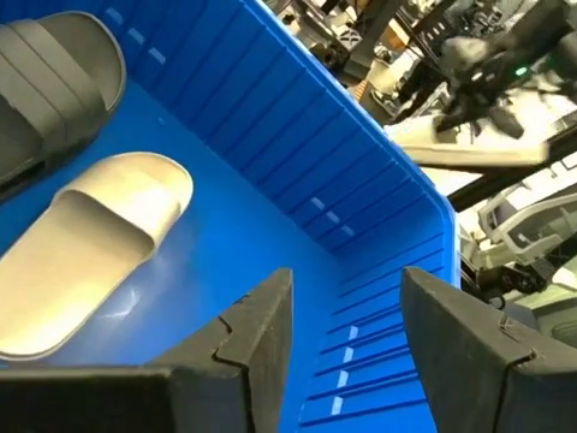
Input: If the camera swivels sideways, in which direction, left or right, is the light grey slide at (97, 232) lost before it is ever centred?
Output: right
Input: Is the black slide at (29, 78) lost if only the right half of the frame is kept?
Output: yes
